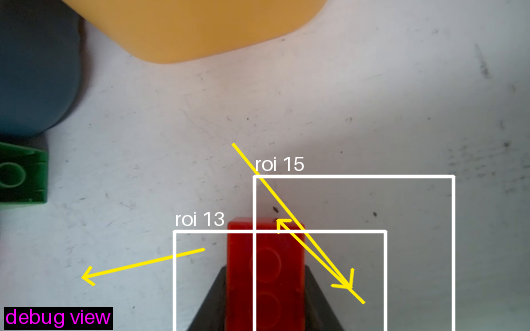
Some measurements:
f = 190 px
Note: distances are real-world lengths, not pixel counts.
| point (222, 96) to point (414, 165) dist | 117 millimeters |
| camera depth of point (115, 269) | 111 millimeters |
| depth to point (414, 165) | 108 millimeters |
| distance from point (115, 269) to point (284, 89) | 140 millimeters |
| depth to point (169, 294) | 108 millimeters |
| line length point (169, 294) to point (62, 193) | 89 millimeters |
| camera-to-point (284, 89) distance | 118 millimeters |
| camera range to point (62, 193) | 119 millimeters |
